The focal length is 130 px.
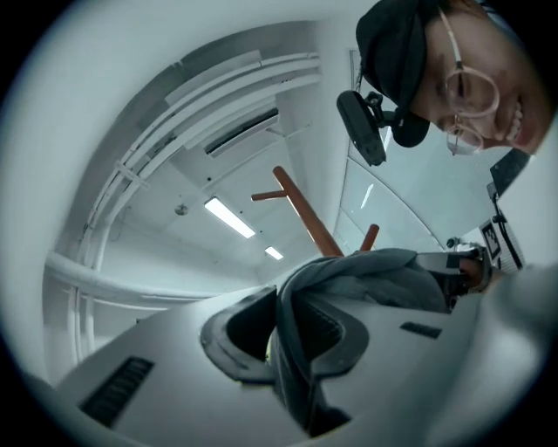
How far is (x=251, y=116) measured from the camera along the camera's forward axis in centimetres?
104.5

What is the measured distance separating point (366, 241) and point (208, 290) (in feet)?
9.084

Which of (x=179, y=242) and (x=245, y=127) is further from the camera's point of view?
(x=179, y=242)

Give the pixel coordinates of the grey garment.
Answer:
[367,274]

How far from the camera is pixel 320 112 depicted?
1275 mm

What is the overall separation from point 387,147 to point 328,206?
1.831 metres

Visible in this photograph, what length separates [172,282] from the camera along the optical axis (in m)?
1.535

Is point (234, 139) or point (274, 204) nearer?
point (234, 139)

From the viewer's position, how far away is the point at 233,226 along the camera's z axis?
1.951 metres

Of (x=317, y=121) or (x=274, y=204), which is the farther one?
(x=274, y=204)

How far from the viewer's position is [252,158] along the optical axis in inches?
69.98

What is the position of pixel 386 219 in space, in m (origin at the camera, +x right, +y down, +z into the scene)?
(1.237, -0.031, 1.266)

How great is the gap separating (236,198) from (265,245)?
211.2 cm

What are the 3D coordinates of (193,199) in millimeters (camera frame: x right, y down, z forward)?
(-1283, -340, 1742)

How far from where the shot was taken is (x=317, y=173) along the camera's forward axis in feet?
7.343

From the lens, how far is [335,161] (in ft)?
5.335

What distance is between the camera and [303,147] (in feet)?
6.800

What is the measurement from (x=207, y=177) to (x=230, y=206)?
0.706 meters
